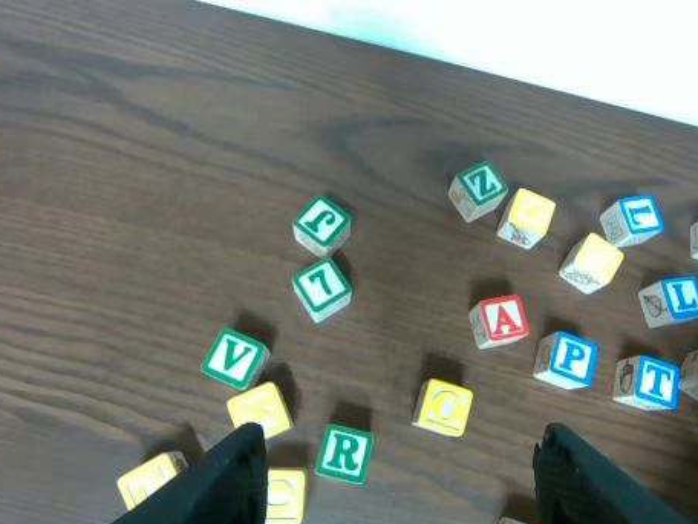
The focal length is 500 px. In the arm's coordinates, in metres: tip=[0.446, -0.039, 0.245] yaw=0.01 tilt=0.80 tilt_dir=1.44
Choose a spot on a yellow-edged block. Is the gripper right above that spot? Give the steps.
Yellow-edged block: at (144, 480)
Where the gripper would land: (342, 450)
Offset right in the image: about -0.112 m
Offset up in the image: about -0.019 m
Image right, in the arm's axes = (cos(yaw), sin(yaw)) = (cos(0.01), sin(0.01)) = (1.000, 0.010)
Image up, in the arm's axes = (-sin(yaw), cos(yaw)) = (-0.010, 1.000)
Move = offset right * image right + offset up * image up = -0.112 * (1.000, 0.010) + (-0.019) * (-0.010, 1.000) = (-0.112, -0.020) m
New position = tip + move = (0.446, -0.039) + (-0.112, -0.020) = (0.334, -0.059) m
Length of the move = sqrt((-0.112)^2 + (-0.020)^2) = 0.114 m
Lined up (within 0.02 m)? 0.114 >= 0.02, so no
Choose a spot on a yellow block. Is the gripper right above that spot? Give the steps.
Yellow block: at (257, 406)
Where the gripper would land: (342, 450)
Offset right in the image: about -0.053 m
Offset up in the image: about 0.025 m
Image right, in the arm's axes = (cos(yaw), sin(yaw)) = (cos(0.01), sin(0.01)) = (1.000, 0.010)
Image up, in the arm's axes = (-sin(yaw), cos(yaw)) = (-0.010, 1.000)
Move = offset right * image right + offset up * image up = -0.053 * (1.000, 0.010) + 0.025 * (-0.010, 1.000) = (-0.053, 0.024) m
New position = tip + move = (0.446, -0.039) + (-0.053, 0.024) = (0.393, -0.015) m
Length of the move = sqrt((-0.053)^2 + 0.024^2) = 0.058 m
Lined up (within 0.02 m)? 0.058 >= 0.02, so no
